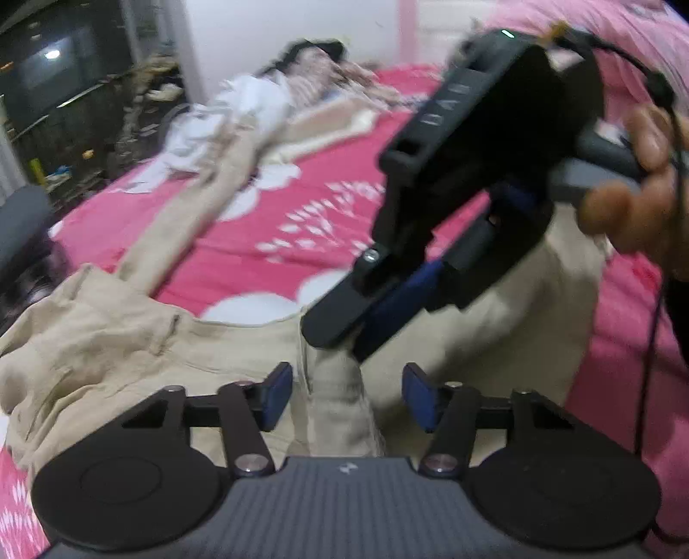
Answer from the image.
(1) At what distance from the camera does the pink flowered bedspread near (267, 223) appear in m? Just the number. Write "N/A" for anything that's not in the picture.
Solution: 0.377
